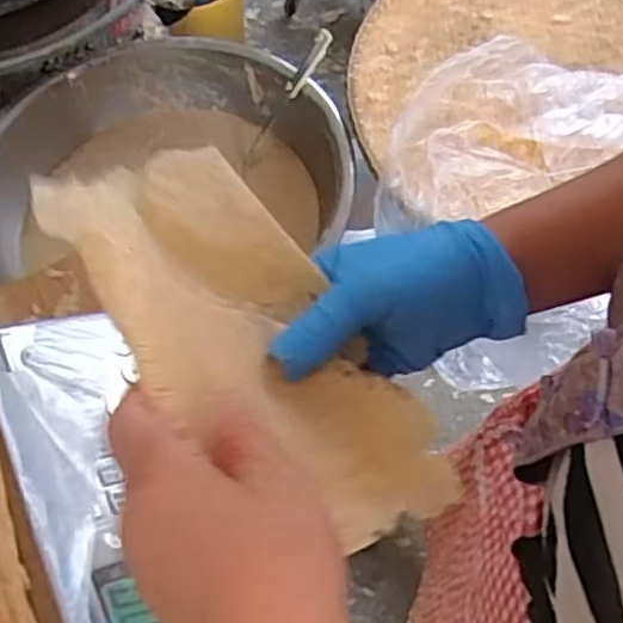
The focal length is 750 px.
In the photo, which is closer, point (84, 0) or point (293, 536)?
point (293, 536)

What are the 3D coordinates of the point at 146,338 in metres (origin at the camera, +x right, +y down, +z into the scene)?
(-0.063, 0.009, 0.293)

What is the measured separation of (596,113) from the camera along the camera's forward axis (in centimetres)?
113.7

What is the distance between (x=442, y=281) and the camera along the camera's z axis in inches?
13.72

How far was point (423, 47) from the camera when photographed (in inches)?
50.52

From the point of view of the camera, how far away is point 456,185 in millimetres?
1097

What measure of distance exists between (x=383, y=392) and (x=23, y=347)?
34.8cm

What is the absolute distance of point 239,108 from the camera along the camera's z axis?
54.16 inches

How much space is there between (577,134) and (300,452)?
978 millimetres

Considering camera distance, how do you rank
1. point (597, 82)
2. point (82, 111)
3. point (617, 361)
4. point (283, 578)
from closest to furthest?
point (283, 578) < point (617, 361) < point (597, 82) < point (82, 111)

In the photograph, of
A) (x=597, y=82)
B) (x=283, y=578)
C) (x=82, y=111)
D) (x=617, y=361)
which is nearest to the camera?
(x=283, y=578)

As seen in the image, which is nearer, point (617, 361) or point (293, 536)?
point (293, 536)

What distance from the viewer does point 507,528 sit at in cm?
46.7

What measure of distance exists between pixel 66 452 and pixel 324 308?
0.893 feet

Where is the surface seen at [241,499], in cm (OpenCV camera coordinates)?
(-2.1, 5.7, 24.1)

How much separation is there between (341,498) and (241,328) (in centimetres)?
8.8

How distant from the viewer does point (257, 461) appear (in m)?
0.266

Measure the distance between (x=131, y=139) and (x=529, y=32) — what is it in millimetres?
753

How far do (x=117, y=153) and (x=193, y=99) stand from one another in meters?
0.174

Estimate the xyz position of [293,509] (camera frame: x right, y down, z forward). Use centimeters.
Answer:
(-0.5, 6.1, 24.5)

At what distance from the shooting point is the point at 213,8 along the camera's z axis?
5.234 feet

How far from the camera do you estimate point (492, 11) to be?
1.297 metres
